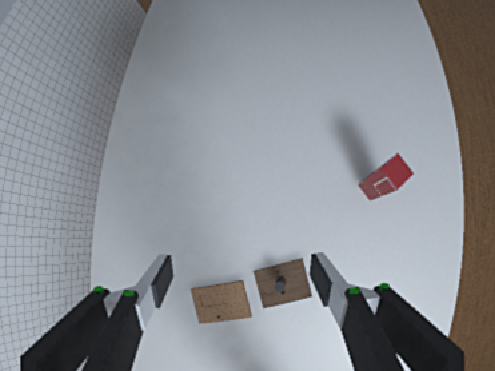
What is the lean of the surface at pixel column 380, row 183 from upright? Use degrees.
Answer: 0 deg.
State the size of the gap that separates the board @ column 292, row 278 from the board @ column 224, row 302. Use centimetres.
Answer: 2.8 cm.
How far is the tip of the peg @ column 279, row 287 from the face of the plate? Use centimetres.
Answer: 5.6 cm.
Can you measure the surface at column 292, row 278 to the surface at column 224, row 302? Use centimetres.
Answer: 15.9 cm.
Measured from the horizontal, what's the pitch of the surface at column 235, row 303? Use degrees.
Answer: 0 deg.
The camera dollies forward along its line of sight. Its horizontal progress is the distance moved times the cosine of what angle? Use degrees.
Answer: 76 deg.
